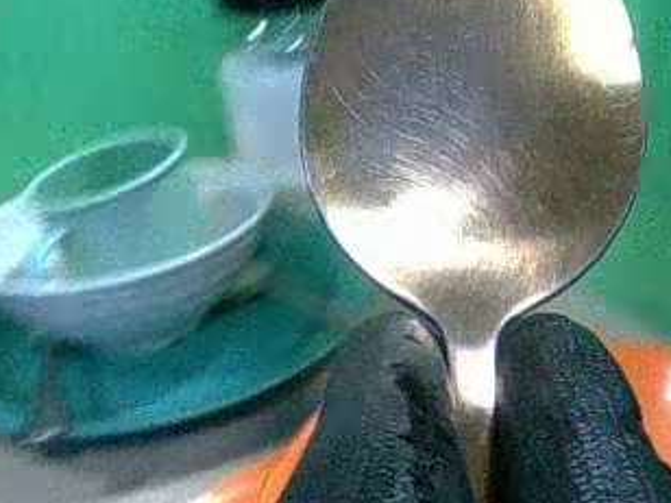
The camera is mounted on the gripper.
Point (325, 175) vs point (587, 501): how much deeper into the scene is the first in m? 0.053 m.
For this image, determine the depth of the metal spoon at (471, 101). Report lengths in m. 0.114 m.
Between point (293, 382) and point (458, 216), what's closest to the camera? Point (458, 216).
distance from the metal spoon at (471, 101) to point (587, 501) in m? 0.064 m.
